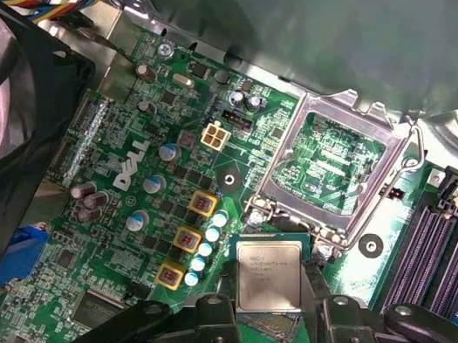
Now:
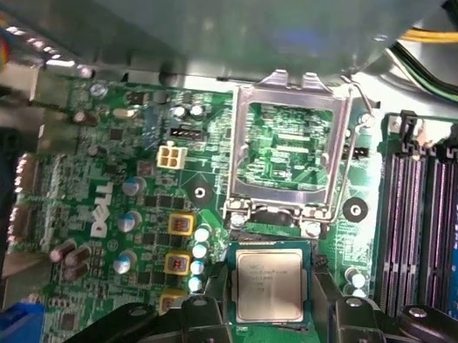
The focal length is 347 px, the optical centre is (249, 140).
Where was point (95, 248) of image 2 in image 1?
[113, 198]
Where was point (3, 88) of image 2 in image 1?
[87, 20]
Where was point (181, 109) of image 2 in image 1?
[240, 95]
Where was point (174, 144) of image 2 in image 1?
[220, 125]
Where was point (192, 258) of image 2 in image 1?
[202, 239]
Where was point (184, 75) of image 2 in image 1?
[249, 63]
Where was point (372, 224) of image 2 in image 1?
[382, 265]
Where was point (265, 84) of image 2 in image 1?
[332, 99]
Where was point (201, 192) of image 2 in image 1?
[230, 179]
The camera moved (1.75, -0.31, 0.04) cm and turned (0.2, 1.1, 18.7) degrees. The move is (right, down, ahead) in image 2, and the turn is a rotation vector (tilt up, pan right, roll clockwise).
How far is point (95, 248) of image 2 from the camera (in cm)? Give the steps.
In image 1: (113, 198)
Lens distortion: small
Corrected for the turn = (113, 198) rotated by (-0.2, -1.1, -18.7) degrees = (132, 242)
Parallax in x = 132 - 95 = 37 px
Pixels from centre = 132 - 249 = -117 px
Depth = (focal length · move right - pixels from centre · move ahead) / parallax = (347 · 1.75 - (-117) · 0.04) / 37 = (607.25 - (-4.68)) / 37 = 611.93 / 37 = 16.5 cm
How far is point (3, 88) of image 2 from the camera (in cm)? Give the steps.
In image 1: (87, 20)
Lens distortion: small
Corrected for the turn = (87, 20) rotated by (-0.2, -1.1, -18.7) degrees = (49, 80)
Parallax in x = 49 - 3 = 46 px
Pixels from centre = 49 - 249 = -200 px
Depth = (focal length · move right - pixels from centre · move ahead) / parallax = (347 · 1.75 - (-200) · 0.04) / 46 = (607.25 - (-8)) / 46 = 615.25 / 46 = 13.4 cm
